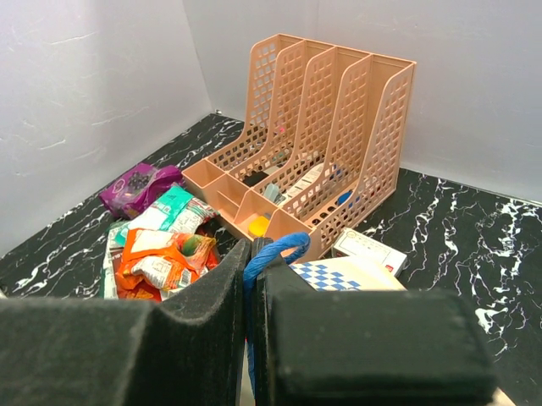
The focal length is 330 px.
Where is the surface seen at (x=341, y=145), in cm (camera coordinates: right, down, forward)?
(13.4, -11.7, 63.5)

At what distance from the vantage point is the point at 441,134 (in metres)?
0.687

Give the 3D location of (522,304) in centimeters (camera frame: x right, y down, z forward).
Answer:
(38.0, 14.9, 50.0)

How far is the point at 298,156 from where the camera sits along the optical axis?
691 mm

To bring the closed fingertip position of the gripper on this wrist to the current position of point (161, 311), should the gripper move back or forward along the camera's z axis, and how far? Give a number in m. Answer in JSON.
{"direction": "back", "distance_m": 0.109}

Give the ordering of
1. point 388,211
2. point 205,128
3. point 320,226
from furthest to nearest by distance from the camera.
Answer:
point 205,128, point 388,211, point 320,226

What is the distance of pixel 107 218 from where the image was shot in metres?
0.767

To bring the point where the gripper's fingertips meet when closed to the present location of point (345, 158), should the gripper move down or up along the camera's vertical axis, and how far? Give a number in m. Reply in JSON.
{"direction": "up", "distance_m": 0.111}

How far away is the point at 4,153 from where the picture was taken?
0.691m

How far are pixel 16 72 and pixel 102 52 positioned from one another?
187 mm

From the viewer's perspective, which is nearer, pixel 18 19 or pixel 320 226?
pixel 320 226

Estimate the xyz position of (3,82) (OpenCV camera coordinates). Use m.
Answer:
(-0.528, -0.244, 0.650)

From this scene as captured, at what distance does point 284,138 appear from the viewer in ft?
2.478

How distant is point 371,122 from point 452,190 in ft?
0.748

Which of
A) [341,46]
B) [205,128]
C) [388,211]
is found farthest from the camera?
[205,128]

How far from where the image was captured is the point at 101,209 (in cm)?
79.3

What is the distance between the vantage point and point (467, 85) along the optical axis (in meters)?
0.606

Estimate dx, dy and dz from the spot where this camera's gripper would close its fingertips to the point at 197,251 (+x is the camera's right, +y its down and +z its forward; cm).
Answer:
(-11.9, 6.1, 42.4)

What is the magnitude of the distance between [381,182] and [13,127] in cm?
76.1

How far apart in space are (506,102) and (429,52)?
0.163m

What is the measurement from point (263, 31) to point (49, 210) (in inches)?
26.49

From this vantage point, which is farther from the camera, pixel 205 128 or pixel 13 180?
pixel 205 128

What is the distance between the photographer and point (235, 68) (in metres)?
0.928

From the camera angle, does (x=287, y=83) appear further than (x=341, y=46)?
Yes

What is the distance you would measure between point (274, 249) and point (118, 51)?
0.874 metres

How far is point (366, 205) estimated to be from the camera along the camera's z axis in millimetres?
646

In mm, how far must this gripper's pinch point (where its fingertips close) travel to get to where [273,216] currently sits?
436
